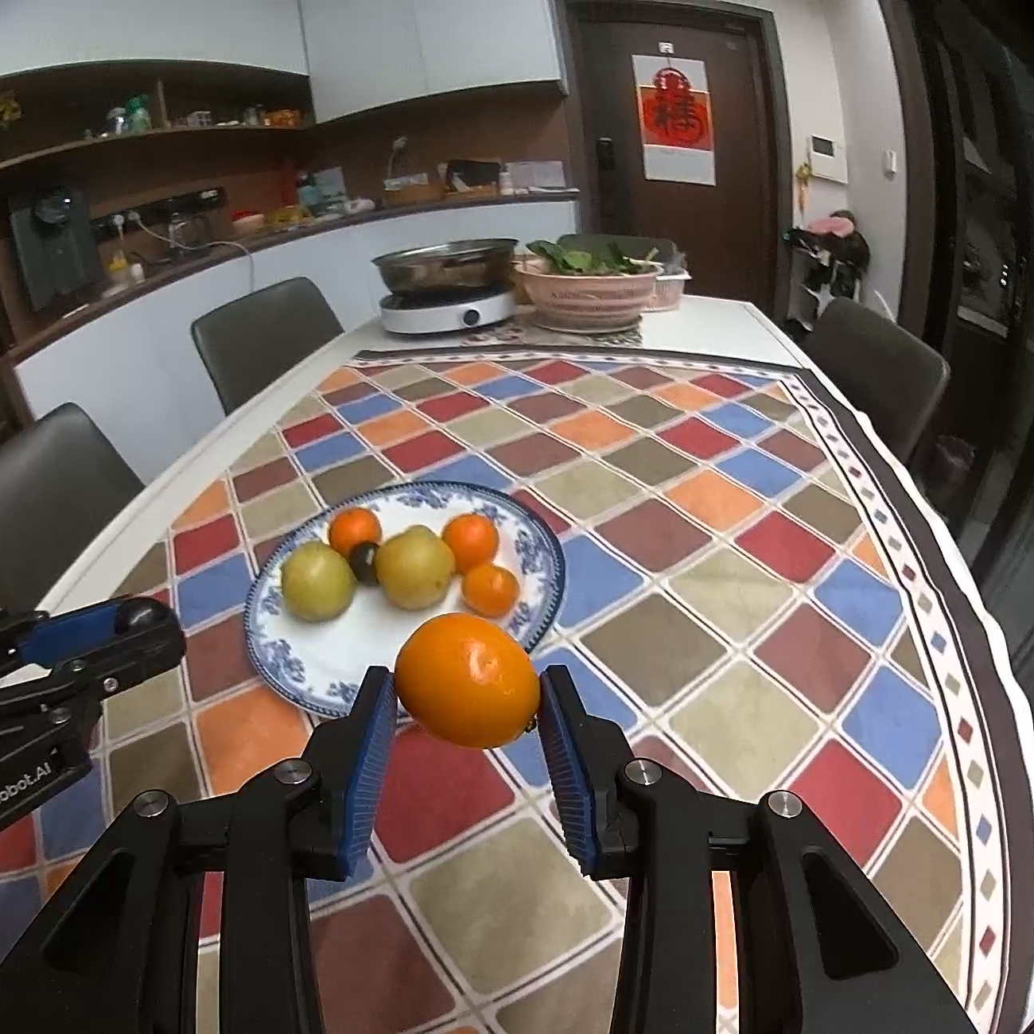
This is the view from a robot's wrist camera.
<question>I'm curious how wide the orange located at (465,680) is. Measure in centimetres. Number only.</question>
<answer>3.6</answer>
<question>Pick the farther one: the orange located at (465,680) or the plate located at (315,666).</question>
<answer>plate</answer>
